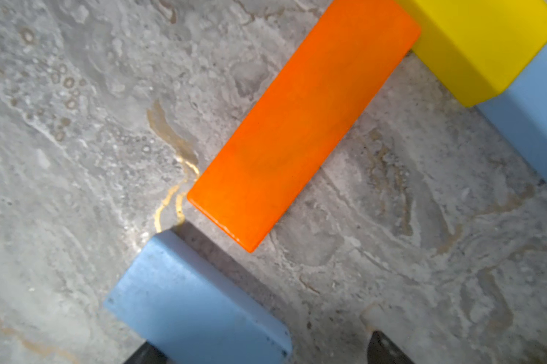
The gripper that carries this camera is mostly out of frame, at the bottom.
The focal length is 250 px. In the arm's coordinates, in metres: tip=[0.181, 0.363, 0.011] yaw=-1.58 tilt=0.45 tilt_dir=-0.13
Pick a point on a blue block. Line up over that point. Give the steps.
Blue block: pixel (182, 306)
Going straight down, the gripper lands at: (273, 348)
Error right in the picture: about -0.031 m
Error up in the picture: about 0.021 m
Picture right, in the arm's axes = (cos(yaw), sin(yaw)) = (cos(-1.58), sin(-1.58)) = (-0.009, -1.000)
Picture up, in the arm's axes = (-sin(yaw), cos(yaw)) = (1.000, -0.009)
Move = error right * picture right + error up * picture up = -0.031 * (-0.009, -1.000) + 0.021 * (1.000, -0.009) = (0.021, 0.031) m
Target = tip + move = (0.181, 0.363) + (0.021, 0.031) = (0.202, 0.394) m
Length of the move = sqrt(0.021^2 + 0.031^2) = 0.037 m
Lined up to begin with (within 0.02 m)? 0.037 >= 0.02, so no
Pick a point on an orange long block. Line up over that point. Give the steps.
Orange long block: pixel (363, 36)
Going straight down, the gripper lands at: (273, 348)
Error right in the picture: about 0.028 m
Error up in the picture: about 0.104 m
Picture right, in the arm's axes = (cos(yaw), sin(yaw)) = (cos(-1.58), sin(-1.58)) = (-0.009, -1.000)
Picture up, in the arm's axes = (-sin(yaw), cos(yaw)) = (1.000, -0.009)
Move = error right * picture right + error up * picture up = 0.028 * (-0.009, -1.000) + 0.104 * (1.000, -0.009) = (0.104, -0.029) m
Target = tip + move = (0.181, 0.363) + (0.104, -0.029) = (0.285, 0.334) m
Length of the move = sqrt(0.104^2 + (-0.029)^2) = 0.108 m
Lined up to begin with (within 0.02 m)? 0.108 >= 0.02, so no
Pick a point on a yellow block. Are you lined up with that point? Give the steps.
Yellow block: pixel (485, 33)
Going straight down, the gripper lands at: (273, 348)
Error right in the picture: about 0.067 m
Error up in the picture: about 0.106 m
Picture right, in the arm's axes = (cos(yaw), sin(yaw)) = (cos(-1.58), sin(-1.58)) = (-0.009, -1.000)
Picture up, in the arm's axes = (-sin(yaw), cos(yaw)) = (1.000, -0.009)
Move = error right * picture right + error up * picture up = 0.067 * (-0.009, -1.000) + 0.106 * (1.000, -0.009) = (0.105, -0.068) m
Target = tip + move = (0.181, 0.363) + (0.105, -0.068) = (0.286, 0.295) m
Length of the move = sqrt(0.105^2 + (-0.068)^2) = 0.125 m
Lined up (within 0.02 m)? 0.125 >= 0.02, so no
